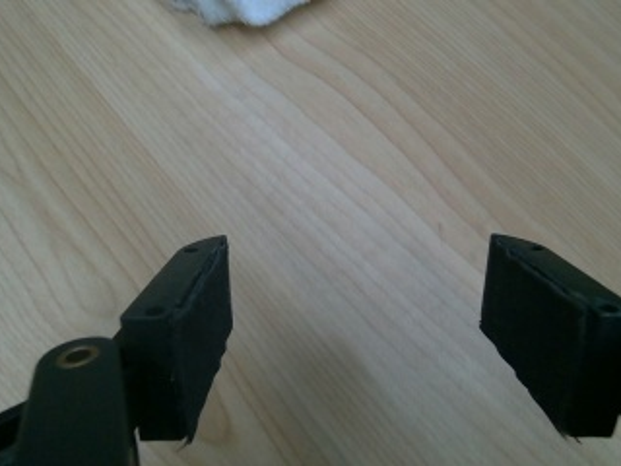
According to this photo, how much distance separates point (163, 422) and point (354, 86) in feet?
0.493

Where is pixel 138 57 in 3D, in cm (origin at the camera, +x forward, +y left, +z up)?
(16.4, 6.6, 6.8)

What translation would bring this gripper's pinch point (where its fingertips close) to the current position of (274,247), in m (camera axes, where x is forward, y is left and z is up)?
(0.036, 0.024, 0.001)

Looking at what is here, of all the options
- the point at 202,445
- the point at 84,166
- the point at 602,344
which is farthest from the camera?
the point at 84,166

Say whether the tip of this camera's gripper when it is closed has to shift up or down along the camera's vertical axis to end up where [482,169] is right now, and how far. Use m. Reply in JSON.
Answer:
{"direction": "up", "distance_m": 0.033}

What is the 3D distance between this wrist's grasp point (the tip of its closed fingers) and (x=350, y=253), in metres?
0.040

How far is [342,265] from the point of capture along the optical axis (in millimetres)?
150

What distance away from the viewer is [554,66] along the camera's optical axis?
0.681 feet

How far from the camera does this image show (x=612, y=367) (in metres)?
0.066

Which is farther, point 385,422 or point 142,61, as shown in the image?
point 142,61

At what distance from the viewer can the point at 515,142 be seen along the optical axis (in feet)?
0.604

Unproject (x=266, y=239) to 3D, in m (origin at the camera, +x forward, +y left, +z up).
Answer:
(0.149, 0.015, -0.002)

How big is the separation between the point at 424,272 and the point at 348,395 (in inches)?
2.03

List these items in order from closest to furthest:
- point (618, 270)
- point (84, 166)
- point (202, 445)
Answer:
point (202, 445), point (84, 166), point (618, 270)

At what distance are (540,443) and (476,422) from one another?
0.080 feet

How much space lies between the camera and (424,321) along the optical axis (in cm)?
14.9

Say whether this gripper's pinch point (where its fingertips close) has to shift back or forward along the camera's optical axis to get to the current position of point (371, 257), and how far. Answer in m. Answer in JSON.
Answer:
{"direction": "forward", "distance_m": 0.041}

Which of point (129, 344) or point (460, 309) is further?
point (460, 309)

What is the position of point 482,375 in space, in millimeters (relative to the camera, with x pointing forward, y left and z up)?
(146, -60, -50)

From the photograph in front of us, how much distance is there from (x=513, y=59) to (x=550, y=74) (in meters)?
0.020

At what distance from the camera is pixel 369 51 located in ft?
0.615

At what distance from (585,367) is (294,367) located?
0.088m

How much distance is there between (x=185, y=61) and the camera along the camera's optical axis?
0.550ft

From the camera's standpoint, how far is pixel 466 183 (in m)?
0.171

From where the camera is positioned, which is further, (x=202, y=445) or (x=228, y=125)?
(x=228, y=125)

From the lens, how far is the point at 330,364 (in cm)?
13.8

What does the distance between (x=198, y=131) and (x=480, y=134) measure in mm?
118
